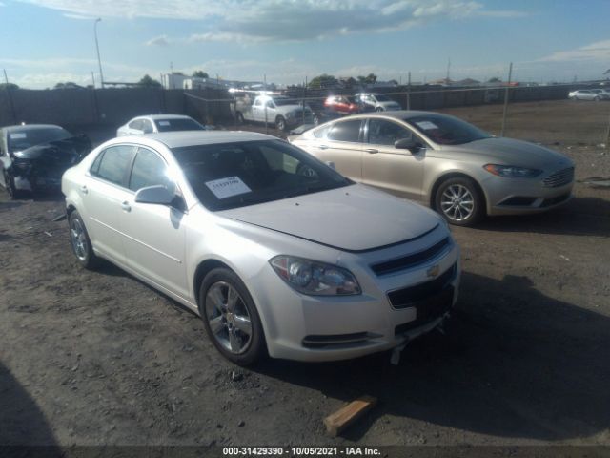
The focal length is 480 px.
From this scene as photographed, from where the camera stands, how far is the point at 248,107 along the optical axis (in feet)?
87.1

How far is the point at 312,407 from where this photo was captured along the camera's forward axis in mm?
3066

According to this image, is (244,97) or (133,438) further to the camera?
(244,97)

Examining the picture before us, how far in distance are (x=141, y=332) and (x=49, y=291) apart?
1.66m

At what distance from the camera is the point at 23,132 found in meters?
11.5

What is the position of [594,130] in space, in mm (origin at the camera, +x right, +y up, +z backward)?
(11766, 4012, -19656)

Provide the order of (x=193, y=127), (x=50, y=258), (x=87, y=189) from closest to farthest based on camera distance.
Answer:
(x=87, y=189)
(x=50, y=258)
(x=193, y=127)

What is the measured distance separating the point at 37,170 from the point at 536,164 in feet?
31.6

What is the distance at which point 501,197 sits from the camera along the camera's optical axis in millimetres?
6328

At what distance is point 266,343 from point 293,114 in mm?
21361

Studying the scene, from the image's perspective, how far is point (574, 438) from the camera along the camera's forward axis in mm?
2717

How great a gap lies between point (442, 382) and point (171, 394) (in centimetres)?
183

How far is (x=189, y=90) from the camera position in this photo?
34.1 m

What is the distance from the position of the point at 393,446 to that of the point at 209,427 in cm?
110

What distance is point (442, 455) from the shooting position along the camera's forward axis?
8.64ft

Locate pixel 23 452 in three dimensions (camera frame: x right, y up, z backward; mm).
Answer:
(-1621, -1286, -2781)

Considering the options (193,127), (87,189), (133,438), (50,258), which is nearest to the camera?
(133,438)

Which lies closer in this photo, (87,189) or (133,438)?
(133,438)

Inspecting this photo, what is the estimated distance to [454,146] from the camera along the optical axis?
696 cm

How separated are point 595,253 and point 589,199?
8.50 ft

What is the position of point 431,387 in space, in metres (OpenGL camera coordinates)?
(0.83, -1.04, -3.18)

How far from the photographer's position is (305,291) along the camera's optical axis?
297cm
